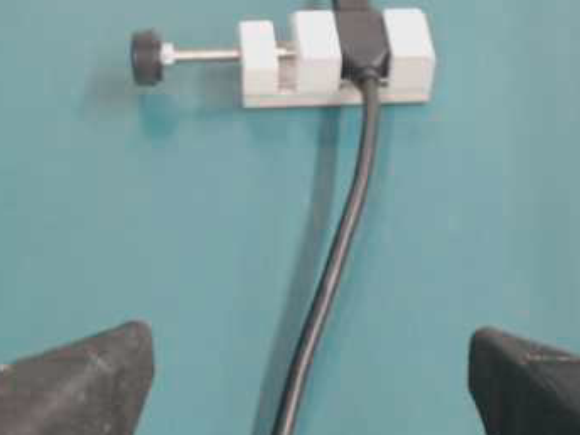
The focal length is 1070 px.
**Question:** Find the depth of point [144, 193].
**Answer:** approx. 335 millimeters

**Question:** In three-dimensional space, how far apart are point [279, 397] and point [123, 196]?
**Answer:** approx. 83 millimeters

**Question:** Distance from camera to point [494, 359]: does it exceed 76 millimeters? Return a boolean.
**Answer:** true

